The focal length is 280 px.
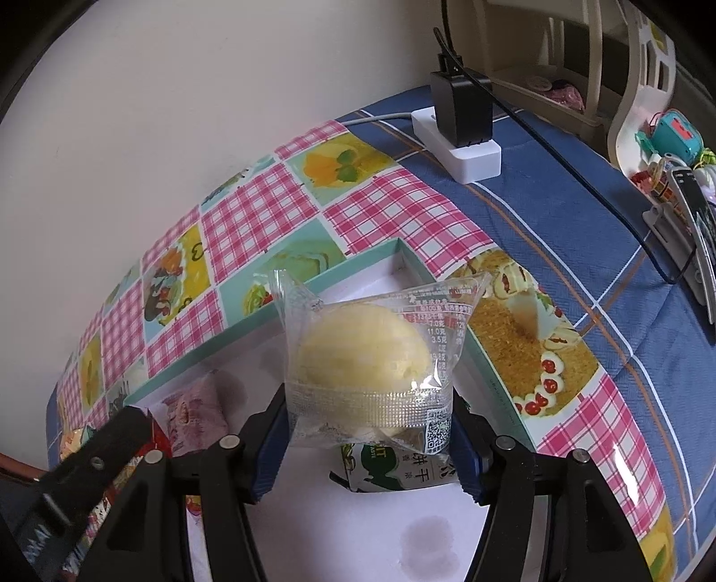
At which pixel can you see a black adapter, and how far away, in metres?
[462,108], 0.159 metres

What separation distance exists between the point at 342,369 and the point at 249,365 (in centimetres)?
12.9

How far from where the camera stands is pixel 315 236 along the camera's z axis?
229 mm

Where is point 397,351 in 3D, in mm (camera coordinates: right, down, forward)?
(11, 11, 86)

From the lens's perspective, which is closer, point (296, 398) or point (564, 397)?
point (296, 398)

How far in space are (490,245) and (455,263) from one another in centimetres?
3.3

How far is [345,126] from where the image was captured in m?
0.301

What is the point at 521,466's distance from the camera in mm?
58

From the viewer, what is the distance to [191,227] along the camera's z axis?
289 millimetres

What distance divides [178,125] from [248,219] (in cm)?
17.6

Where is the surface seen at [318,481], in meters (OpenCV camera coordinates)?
(-0.027, 0.101, 0.144)

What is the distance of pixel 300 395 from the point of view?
0.315 feet

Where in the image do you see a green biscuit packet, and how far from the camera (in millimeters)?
(394, 469), 113 millimeters

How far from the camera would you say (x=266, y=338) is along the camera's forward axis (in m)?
0.191

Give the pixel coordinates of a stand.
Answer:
[674,240]

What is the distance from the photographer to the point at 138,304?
0.273 metres

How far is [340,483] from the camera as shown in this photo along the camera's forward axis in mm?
140

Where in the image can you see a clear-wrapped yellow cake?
[362, 353]

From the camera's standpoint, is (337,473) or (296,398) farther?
(337,473)

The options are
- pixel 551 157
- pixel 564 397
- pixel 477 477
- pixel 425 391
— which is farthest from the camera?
pixel 551 157
